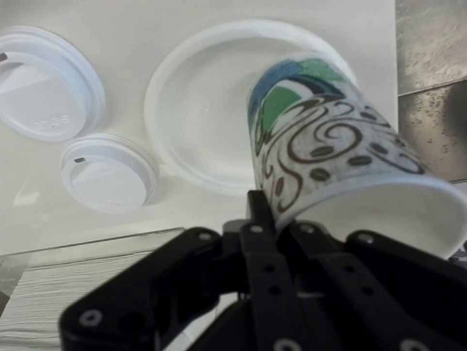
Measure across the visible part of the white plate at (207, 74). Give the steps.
True size: about 13.9 cm
Opposite edges: (169, 165), (301, 28)
Size in the image = sqrt((301 - 169)^2 + (165 - 28)^2) = 190 px
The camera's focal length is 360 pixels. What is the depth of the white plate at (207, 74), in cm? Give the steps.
Depth = focal length * true size / size in the image = 360 * 13.9 / 190 = 26.3 cm
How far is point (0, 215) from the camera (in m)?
0.39
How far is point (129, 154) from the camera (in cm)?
29.4
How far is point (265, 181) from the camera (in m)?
0.16
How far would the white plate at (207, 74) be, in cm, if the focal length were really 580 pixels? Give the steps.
Depth = focal length * true size / size in the image = 580 * 13.9 / 190 = 42.4 cm
